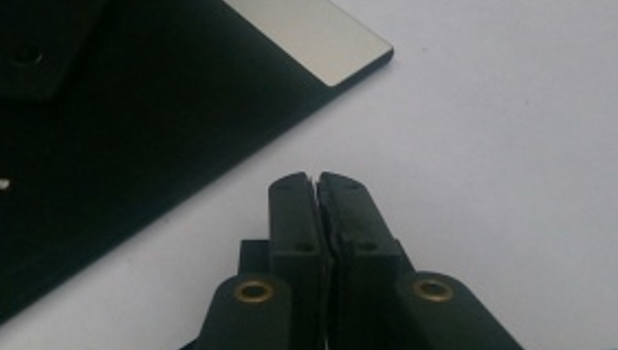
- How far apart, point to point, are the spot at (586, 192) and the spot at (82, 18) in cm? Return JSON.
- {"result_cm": 16.1}
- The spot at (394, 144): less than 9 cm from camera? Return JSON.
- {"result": false}
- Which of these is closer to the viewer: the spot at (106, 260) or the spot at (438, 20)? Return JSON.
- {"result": "spot at (106, 260)"}
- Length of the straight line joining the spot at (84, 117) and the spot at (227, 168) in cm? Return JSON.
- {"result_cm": 4.3}
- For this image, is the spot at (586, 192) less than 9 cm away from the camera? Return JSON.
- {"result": false}
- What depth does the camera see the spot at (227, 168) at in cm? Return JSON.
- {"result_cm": 12.9}
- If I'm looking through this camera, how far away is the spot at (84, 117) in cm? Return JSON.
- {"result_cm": 13.0}
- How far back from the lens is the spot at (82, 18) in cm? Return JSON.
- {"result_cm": 14.5}
